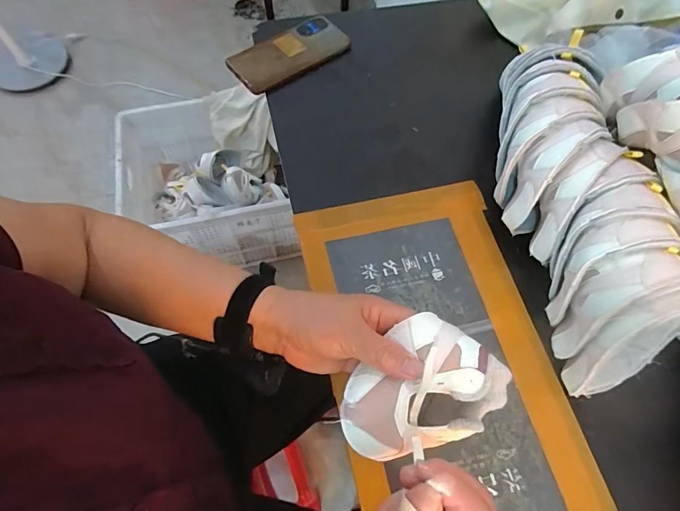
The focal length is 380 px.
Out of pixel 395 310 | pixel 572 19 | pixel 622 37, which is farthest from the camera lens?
pixel 572 19

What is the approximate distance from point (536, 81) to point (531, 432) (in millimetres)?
344

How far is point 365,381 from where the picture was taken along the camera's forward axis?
295mm

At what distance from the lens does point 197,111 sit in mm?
1074

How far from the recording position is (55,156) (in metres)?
1.379

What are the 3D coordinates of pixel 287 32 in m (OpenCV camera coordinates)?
(-0.074, -0.314, 0.540)

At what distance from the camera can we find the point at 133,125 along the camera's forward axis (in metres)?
1.112

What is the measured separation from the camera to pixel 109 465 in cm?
22.4

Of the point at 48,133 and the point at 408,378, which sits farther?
the point at 48,133

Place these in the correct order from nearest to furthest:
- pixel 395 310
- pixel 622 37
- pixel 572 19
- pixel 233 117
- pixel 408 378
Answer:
pixel 408 378
pixel 395 310
pixel 622 37
pixel 572 19
pixel 233 117

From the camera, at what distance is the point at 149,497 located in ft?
0.780

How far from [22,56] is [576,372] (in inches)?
80.50

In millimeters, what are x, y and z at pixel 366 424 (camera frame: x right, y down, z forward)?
(20, 125, 283)

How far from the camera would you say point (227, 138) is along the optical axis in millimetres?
1120

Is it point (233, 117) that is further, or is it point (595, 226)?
point (233, 117)

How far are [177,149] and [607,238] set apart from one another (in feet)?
3.870

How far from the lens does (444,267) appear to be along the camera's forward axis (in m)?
0.408

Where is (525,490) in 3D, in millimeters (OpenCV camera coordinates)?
(155, 196, 320)

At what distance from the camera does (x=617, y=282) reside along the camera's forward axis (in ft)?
0.996

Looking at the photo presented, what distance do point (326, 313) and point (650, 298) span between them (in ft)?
0.805

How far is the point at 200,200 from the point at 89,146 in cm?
66.2

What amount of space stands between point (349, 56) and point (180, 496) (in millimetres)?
545
